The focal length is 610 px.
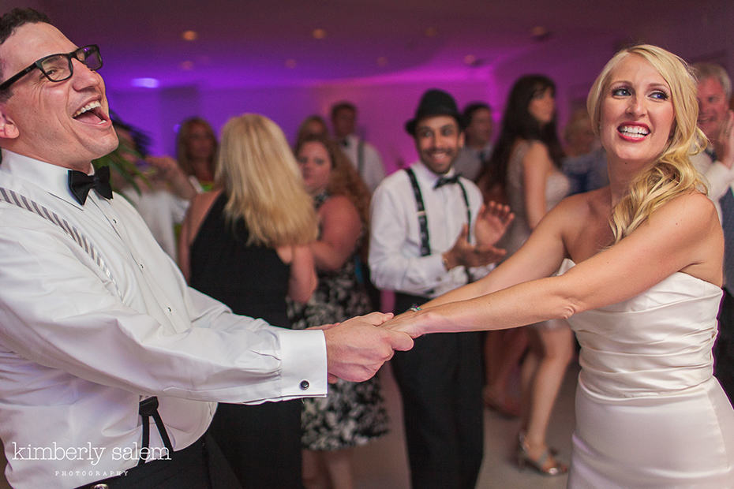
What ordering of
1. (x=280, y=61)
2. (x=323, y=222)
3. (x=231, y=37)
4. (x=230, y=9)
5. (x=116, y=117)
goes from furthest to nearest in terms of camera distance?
1. (x=280, y=61)
2. (x=231, y=37)
3. (x=230, y=9)
4. (x=323, y=222)
5. (x=116, y=117)

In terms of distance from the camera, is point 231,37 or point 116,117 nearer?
point 116,117

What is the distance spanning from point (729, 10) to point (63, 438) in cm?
587

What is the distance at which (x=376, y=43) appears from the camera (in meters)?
7.55

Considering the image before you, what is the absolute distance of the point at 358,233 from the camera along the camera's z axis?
2.89m

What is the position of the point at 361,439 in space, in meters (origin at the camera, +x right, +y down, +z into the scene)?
(-0.03, 0.87, 2.73)

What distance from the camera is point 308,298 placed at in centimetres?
256

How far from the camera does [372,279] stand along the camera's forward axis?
2.59m

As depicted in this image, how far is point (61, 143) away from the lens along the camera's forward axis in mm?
1277

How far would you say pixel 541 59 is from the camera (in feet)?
27.0

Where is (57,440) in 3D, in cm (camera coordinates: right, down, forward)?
(-57, 36, 111)

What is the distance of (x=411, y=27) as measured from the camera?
6711 millimetres

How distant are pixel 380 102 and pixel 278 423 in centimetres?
933

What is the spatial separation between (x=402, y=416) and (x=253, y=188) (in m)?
2.06

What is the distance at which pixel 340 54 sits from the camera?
26.6ft

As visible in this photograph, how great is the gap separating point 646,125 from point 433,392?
4.41 feet

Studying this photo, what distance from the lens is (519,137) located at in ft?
10.5

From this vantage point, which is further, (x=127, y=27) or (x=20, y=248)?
(x=127, y=27)

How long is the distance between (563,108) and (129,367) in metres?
8.02

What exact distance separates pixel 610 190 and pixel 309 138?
1.82 m

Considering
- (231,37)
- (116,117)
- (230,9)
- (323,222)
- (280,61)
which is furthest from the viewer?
(280,61)

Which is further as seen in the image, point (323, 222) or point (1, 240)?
point (323, 222)

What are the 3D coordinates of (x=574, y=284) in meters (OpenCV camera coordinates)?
(0.46, 0.09, 1.34)
